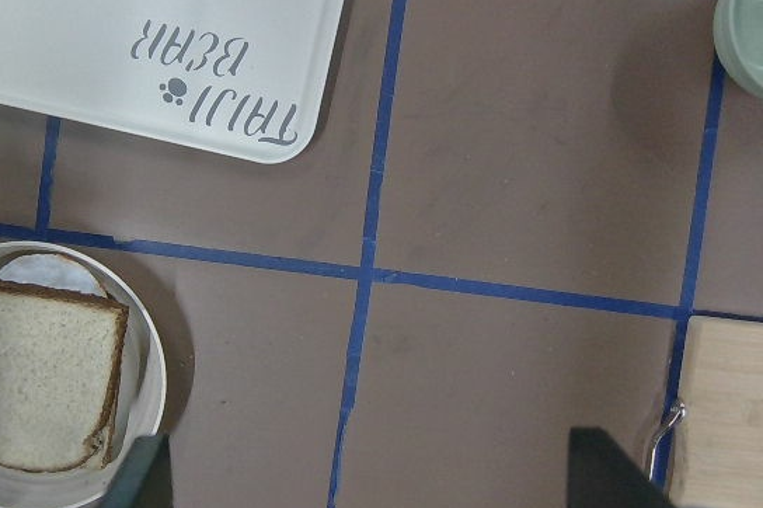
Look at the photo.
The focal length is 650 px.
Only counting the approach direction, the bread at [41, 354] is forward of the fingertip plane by 0.281 m.
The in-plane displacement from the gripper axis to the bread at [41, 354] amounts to 0.202 m to the left and 0.073 m down.
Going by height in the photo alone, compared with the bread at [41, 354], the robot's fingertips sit lower.
